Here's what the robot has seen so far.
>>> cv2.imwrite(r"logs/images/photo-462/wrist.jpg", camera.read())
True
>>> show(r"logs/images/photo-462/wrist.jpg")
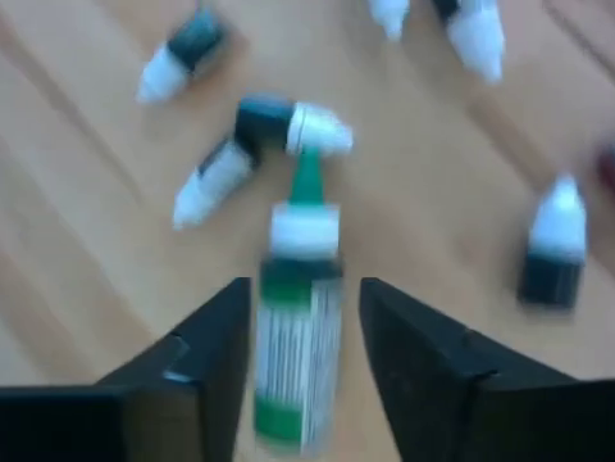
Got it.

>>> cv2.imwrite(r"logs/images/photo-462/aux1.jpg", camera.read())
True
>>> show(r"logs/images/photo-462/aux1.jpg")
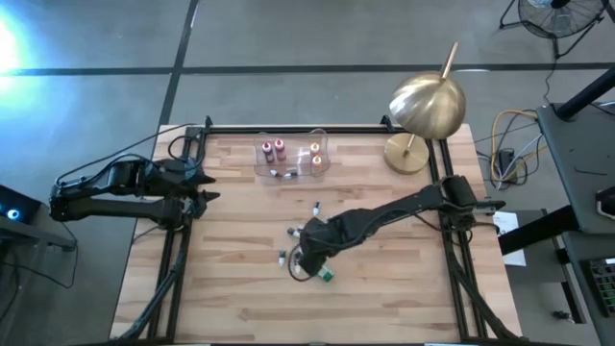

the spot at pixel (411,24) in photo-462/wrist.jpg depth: 16.9 cm
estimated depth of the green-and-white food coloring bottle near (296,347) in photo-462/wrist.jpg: 16.0 cm
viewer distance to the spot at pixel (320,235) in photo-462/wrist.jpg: 16.0 cm
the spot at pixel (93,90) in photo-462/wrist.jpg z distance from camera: 20.0 cm
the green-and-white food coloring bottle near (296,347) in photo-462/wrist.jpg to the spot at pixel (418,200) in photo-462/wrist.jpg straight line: 7.8 cm
